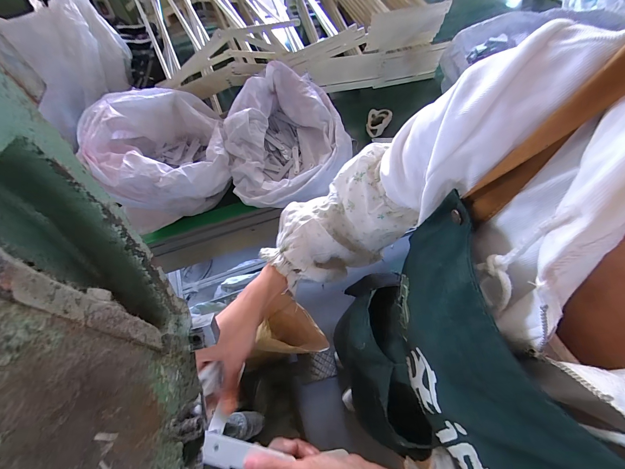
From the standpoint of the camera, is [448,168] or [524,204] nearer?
[524,204]

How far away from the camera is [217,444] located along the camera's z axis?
0.274 metres

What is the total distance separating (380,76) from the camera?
93.5 centimetres

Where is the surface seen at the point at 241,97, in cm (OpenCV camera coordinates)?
(-17.8, -34.2, 69.6)

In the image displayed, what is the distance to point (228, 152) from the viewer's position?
0.681 m

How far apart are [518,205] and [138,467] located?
0.253 m

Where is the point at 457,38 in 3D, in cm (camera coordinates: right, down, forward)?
(39.2, -53.0, 75.4)

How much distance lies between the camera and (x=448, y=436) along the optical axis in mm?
267

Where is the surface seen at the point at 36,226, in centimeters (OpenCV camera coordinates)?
(-14.1, -0.4, 14.2)

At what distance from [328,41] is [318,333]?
3.482ft

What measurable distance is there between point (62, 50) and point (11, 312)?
1041 millimetres

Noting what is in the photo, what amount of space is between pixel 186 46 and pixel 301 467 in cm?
149.6

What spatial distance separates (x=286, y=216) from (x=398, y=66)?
829mm

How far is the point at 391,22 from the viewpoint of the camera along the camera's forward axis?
0.783 metres

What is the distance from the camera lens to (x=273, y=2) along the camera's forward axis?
1.241m

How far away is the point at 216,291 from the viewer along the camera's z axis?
4.536 feet

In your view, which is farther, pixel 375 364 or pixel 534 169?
pixel 375 364

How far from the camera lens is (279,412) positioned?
1.095m

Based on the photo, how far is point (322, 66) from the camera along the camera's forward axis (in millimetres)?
848

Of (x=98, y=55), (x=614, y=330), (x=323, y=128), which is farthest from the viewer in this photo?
(x=98, y=55)

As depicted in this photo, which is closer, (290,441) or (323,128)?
(290,441)

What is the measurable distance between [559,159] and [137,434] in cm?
26.5

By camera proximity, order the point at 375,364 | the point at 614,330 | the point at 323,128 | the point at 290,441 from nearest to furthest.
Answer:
the point at 614,330 < the point at 290,441 < the point at 375,364 < the point at 323,128
